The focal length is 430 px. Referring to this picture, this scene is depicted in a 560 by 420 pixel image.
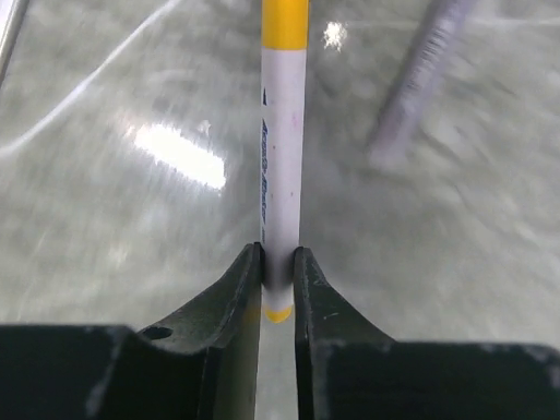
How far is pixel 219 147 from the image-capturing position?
158 millimetres

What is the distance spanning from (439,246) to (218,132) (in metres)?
0.099

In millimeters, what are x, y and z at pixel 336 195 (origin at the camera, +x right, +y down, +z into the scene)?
(22, -5, 165)

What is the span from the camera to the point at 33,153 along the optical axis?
0.523 feet

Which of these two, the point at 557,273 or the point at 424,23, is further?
the point at 557,273

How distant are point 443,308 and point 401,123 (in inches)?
3.42

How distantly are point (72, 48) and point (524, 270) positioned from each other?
19.5 centimetres

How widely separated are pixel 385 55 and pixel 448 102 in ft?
0.094

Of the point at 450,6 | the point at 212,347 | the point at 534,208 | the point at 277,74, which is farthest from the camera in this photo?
the point at 534,208

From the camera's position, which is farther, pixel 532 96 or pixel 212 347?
pixel 532 96

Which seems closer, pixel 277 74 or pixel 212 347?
pixel 212 347

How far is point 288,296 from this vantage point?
0.494ft

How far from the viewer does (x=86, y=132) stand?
15.6 centimetres

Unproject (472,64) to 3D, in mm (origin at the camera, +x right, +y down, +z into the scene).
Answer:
(67, -51, 145)

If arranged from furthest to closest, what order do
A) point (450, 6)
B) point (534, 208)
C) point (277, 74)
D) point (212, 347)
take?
point (534, 208), point (450, 6), point (277, 74), point (212, 347)

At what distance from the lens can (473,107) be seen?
15.1 centimetres

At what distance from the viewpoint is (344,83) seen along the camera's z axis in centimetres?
14.8

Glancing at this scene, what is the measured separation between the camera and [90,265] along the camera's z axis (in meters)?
0.179

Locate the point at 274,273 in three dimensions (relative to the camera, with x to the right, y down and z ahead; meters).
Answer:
(-0.002, 0.021, 0.144)

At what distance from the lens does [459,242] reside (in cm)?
17.3

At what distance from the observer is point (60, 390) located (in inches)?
1.26

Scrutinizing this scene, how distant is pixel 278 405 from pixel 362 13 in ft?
0.586

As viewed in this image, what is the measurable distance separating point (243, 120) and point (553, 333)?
171 millimetres
